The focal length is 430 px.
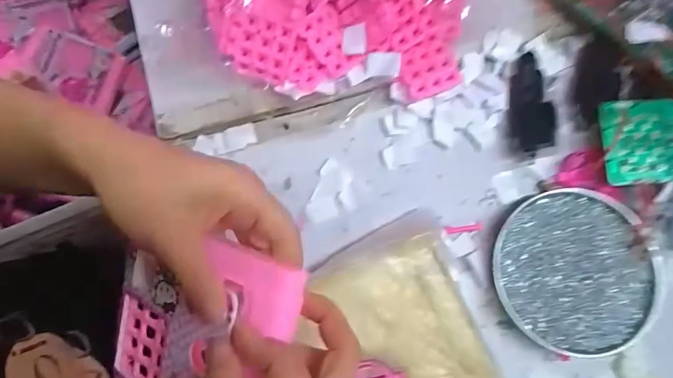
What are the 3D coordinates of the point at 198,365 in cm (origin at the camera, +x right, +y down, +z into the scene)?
(-8.1, 10.4, 25.2)

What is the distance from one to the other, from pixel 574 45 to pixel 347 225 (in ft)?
0.954

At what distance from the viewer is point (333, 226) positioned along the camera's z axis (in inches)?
15.40

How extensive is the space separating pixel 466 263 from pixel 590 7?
0.268 metres

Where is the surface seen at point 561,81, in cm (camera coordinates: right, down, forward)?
(21.8, -10.4, 42.4)

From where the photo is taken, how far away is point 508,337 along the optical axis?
1.239 feet

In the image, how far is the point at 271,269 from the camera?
0.249 metres

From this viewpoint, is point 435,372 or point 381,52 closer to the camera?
point 435,372

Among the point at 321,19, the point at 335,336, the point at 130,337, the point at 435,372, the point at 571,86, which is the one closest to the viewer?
the point at 335,336

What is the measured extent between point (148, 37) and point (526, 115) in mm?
370

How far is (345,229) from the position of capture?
0.396 metres

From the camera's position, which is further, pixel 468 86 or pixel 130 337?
pixel 468 86

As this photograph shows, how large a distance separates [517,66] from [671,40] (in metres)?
0.127

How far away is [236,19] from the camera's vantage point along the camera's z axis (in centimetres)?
36.8

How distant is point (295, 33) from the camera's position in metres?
0.367

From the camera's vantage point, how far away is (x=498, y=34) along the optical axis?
42.8 cm

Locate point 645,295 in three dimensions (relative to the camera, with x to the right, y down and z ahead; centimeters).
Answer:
(26.0, 9.0, 36.6)

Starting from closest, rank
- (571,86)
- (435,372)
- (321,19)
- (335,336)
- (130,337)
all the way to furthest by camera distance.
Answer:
(335,336) → (130,337) → (435,372) → (321,19) → (571,86)

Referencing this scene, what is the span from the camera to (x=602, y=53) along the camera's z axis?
41.3 cm

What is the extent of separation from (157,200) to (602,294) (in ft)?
1.149

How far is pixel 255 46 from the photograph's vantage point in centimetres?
37.8

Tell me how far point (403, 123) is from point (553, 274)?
18.8cm

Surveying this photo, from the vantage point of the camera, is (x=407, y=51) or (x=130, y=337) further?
(x=407, y=51)
